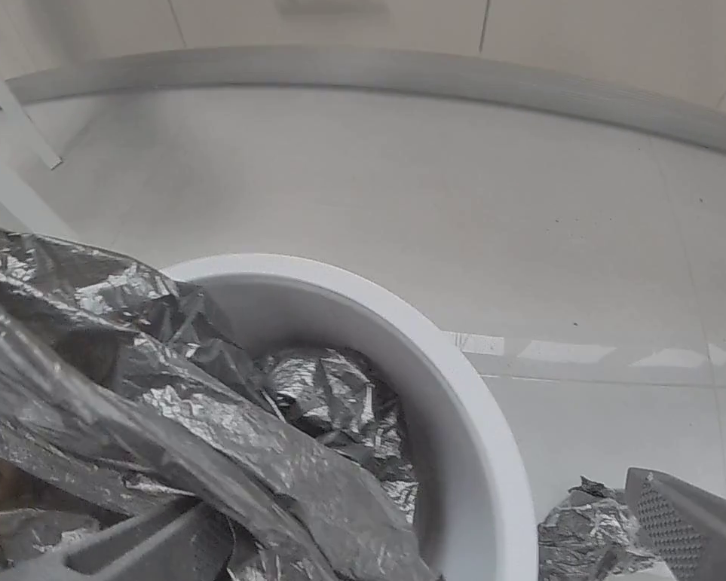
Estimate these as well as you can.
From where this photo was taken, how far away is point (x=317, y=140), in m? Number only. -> 0.567
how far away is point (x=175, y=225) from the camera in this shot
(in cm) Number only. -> 51.8
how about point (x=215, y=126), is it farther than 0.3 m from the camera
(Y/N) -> Y.
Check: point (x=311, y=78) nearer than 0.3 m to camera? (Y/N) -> N.
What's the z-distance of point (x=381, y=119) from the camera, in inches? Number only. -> 22.8
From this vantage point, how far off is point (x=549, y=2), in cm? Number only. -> 37.0
